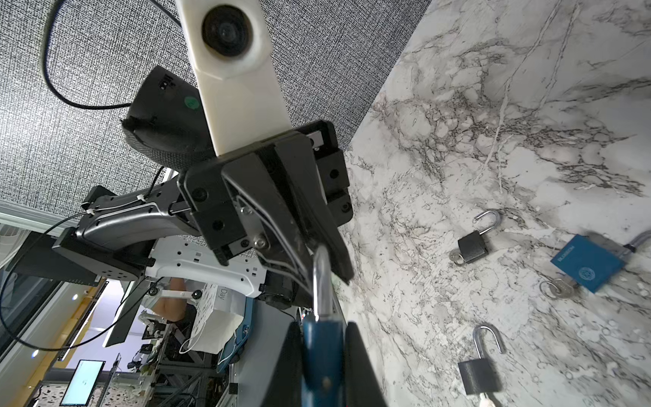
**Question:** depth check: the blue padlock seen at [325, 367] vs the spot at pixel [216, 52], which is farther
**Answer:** spot at pixel [216, 52]

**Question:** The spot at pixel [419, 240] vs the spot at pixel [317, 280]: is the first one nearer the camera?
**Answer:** no

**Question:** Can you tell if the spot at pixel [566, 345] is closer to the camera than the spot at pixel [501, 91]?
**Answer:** yes

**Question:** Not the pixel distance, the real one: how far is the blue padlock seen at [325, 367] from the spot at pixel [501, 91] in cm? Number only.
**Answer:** 43.8

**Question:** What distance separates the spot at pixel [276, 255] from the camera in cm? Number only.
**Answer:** 14.5

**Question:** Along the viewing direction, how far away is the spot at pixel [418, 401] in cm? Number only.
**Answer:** 32.7

